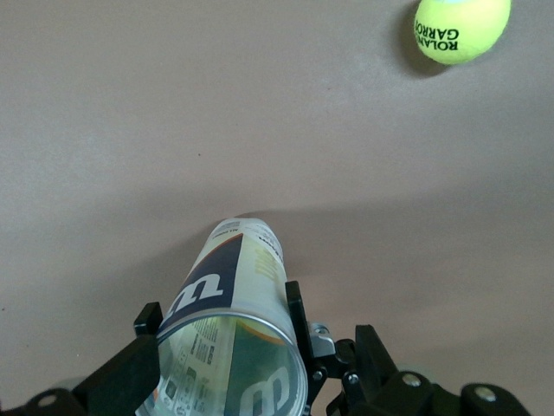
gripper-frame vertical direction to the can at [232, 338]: down
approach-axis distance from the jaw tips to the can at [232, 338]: 1.5 in
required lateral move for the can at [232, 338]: left
